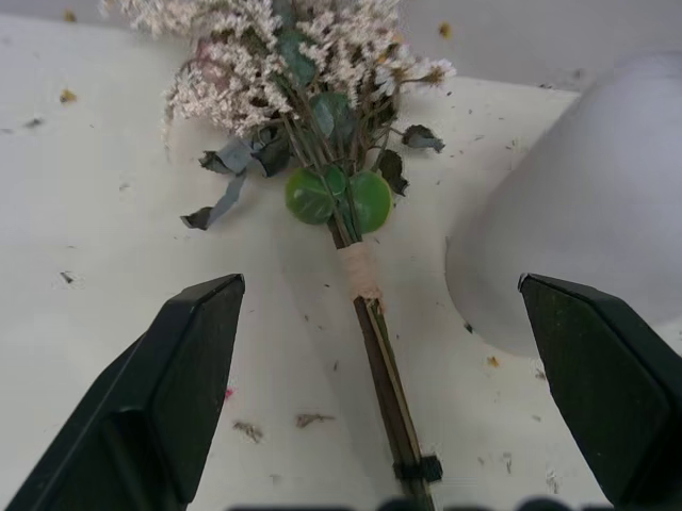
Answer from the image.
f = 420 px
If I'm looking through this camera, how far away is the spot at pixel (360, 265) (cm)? Estimated at 18.7cm.
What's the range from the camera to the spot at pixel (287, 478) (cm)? Around 16.2cm.
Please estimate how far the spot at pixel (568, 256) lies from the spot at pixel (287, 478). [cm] approx 13.1cm
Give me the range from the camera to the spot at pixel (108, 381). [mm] The camera is 62mm from the spot at pixel (108, 381).
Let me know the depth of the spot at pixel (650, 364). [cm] I'd estimate 6.3cm.
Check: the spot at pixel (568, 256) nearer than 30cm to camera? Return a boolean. true
